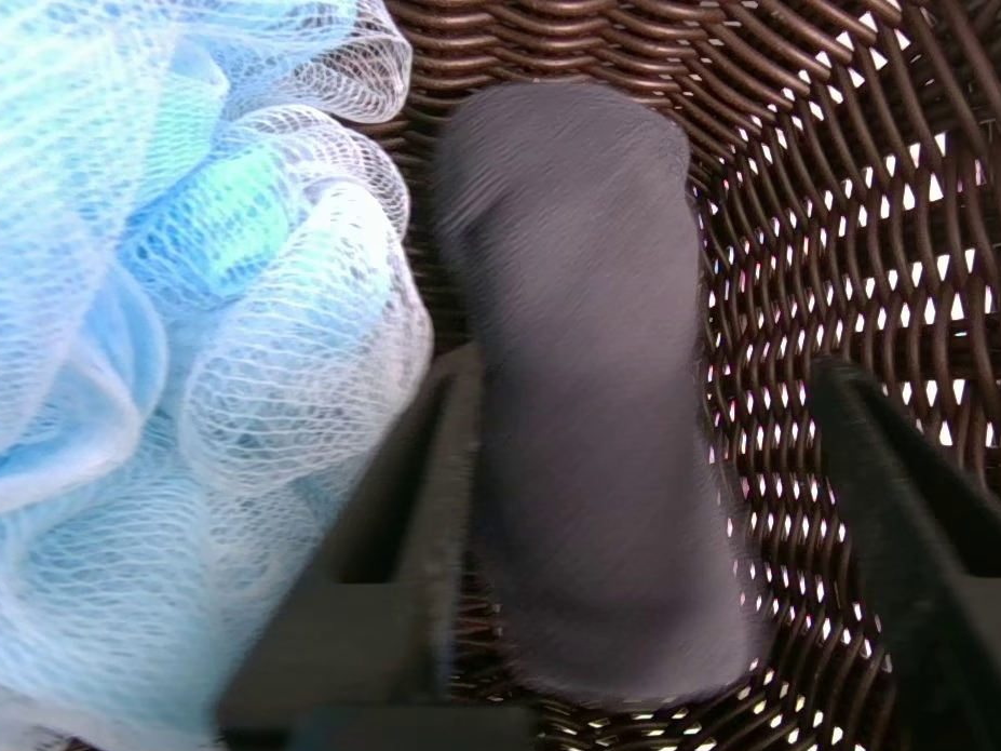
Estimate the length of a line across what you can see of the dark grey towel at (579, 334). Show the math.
Real size ≈ 12.7 cm
Opposite edges: (542, 85), (635, 705)
Apparent size = sqrt((635 - 542)^2 + (705 - 85)^2) = 627 px
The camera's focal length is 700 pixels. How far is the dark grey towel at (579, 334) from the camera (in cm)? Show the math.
Depth = focal length * real size / apparent size = 700 * 12.7 / 627 = 14.2 cm
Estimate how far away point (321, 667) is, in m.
0.071
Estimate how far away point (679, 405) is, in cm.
14.1
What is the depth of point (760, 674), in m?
0.167
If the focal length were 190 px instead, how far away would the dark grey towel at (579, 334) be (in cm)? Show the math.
Depth = focal length * real size / apparent size = 190 * 12.7 / 627 = 3.8 cm
